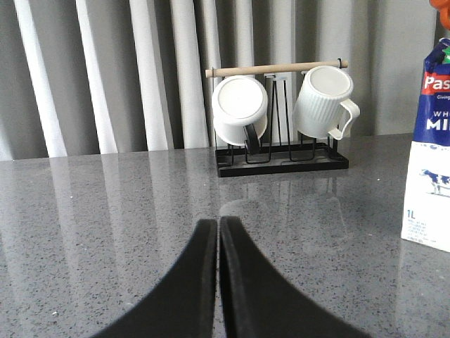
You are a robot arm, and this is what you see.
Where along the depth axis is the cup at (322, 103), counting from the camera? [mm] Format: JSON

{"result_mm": 543}

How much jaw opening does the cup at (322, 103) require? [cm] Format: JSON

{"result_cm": 10.0}

